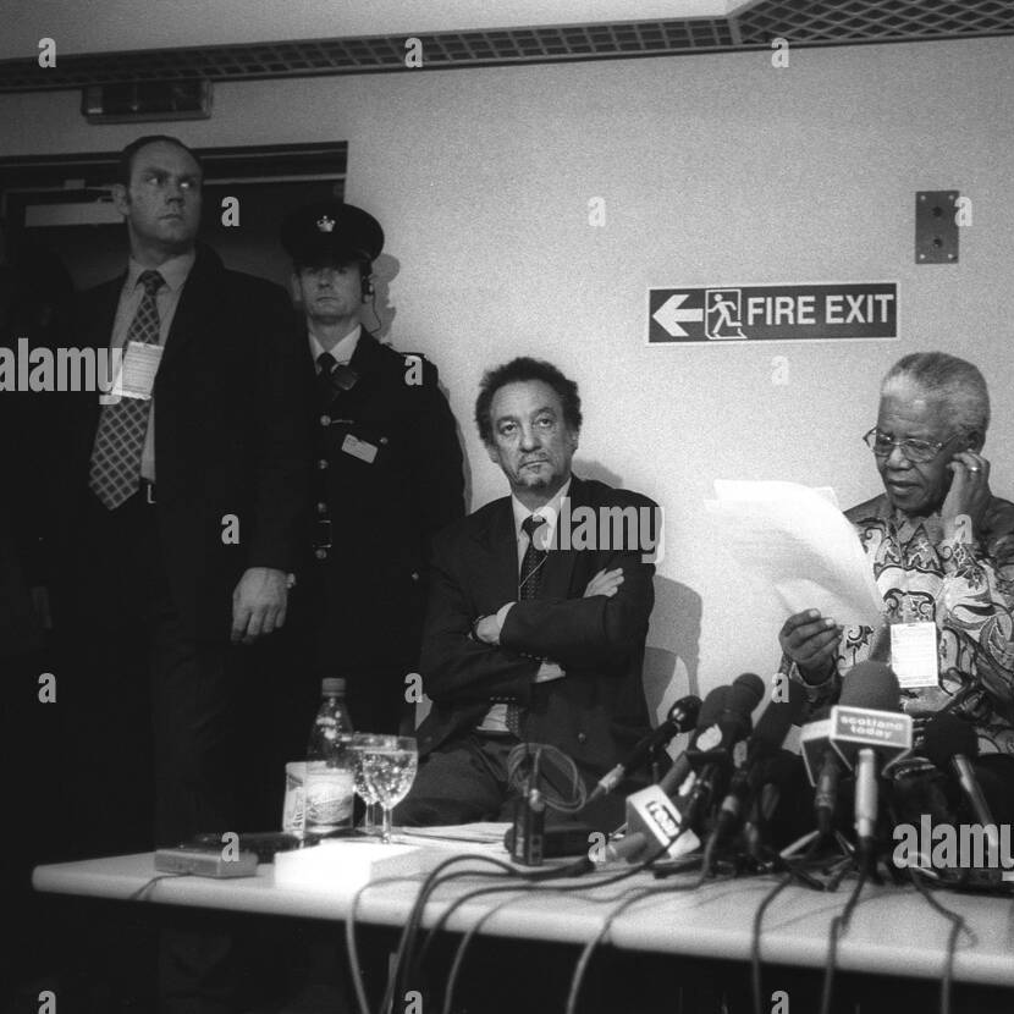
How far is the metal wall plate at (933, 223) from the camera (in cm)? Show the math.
Edges: (937, 190), (936, 264)
Real size ~ 18.2 cm
Size in the image = sqrt((937 - 936)**2 + (264 - 190)**2) = 74 px
Focal length ~ 1310 px
Distance from the camera = focal length * real size / size in the image = 1310 * 18.2 / 74 = 322.2 cm
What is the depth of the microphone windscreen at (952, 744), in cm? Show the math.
Edges: (919, 748), (978, 747)
Real size ~ 6.8 cm
Size in the image = sqrt((978 - 919)**2 + (748 - 747)**2) = 59 px
Distance from the camera = focal length * real size / size in the image = 1310 * 6.8 / 59 = 151.0 cm
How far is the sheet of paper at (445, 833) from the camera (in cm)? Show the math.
Edges: (397, 835), (507, 835)
Real size ~ 16.0 cm
Size in the image = 507 - 397 = 110 px
Distance from the camera = focal length * real size / size in the image = 1310 * 16.0 / 110 = 190.5 cm
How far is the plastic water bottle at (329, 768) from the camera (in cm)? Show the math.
Edges: (334, 677), (328, 835)
Real size ~ 22.3 cm
Size in the image = sqrt((334 - 328)**2 + (835 - 677)**2) = 158 px
Distance from the camera = focal length * real size / size in the image = 1310 * 22.3 / 158 = 184.9 cm
